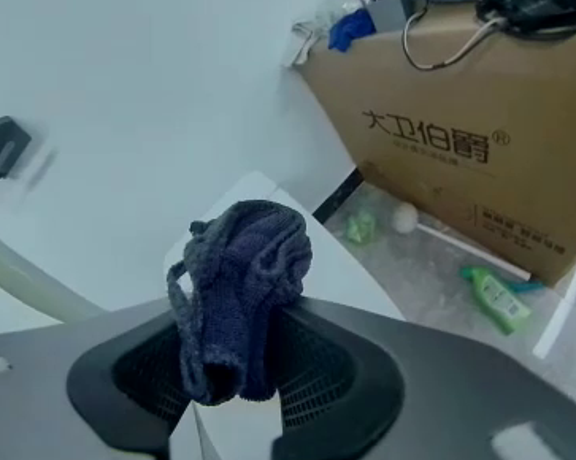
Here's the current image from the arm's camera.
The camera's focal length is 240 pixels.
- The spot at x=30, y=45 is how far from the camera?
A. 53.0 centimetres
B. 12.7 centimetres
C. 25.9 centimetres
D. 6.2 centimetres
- C. 25.9 centimetres
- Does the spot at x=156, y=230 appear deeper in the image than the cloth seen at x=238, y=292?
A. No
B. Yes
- B. Yes
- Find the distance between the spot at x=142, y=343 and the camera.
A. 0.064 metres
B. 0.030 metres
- A. 0.064 metres
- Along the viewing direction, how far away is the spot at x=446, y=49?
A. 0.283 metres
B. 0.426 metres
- A. 0.283 metres
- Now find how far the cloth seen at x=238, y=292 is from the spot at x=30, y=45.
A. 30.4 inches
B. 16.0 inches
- A. 30.4 inches
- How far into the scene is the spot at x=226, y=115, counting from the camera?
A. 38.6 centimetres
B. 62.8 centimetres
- B. 62.8 centimetres
